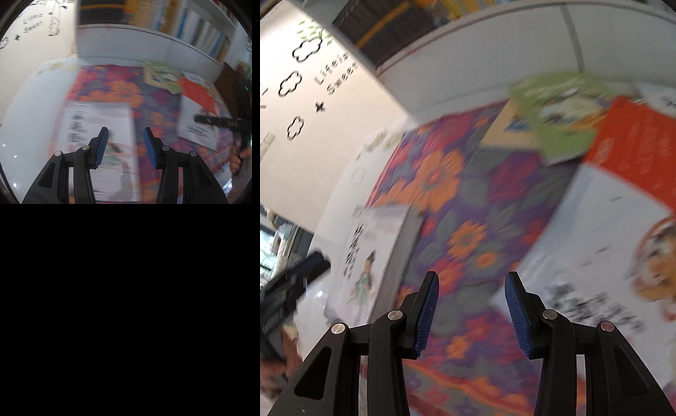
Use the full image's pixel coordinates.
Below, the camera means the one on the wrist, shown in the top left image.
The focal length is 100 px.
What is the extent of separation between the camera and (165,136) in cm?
22.6

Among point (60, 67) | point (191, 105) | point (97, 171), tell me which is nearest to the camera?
point (97, 171)

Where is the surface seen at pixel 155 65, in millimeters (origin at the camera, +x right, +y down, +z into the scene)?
(153, -199, 445)

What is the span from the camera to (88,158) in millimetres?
68

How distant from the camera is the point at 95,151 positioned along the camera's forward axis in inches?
2.96

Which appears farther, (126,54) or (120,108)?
(126,54)

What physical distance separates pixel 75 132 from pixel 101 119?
0.218 feet

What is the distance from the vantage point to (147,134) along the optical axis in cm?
10.3

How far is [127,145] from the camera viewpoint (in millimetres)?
189

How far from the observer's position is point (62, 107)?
243 mm

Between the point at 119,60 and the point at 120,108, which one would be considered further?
the point at 119,60

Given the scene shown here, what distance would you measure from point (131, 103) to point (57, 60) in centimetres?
52.6

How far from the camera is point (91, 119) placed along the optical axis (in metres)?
0.216

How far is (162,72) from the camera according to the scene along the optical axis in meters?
0.408

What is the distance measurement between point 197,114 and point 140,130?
0.230 metres

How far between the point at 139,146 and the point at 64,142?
6.51 inches

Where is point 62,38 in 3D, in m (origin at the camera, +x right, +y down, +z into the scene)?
(-1.442, -1.519, 1.480)
